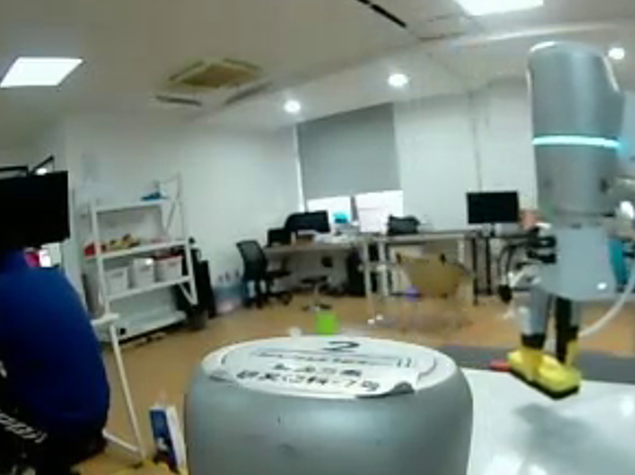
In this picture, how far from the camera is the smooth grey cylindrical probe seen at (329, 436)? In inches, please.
2.4 inches

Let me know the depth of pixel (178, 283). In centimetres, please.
503.9 centimetres

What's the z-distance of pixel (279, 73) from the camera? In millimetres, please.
4561 millimetres

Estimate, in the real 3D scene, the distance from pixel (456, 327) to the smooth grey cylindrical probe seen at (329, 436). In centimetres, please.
412.8 centimetres

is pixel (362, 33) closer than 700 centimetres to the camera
yes

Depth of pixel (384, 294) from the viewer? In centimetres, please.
507.9 centimetres

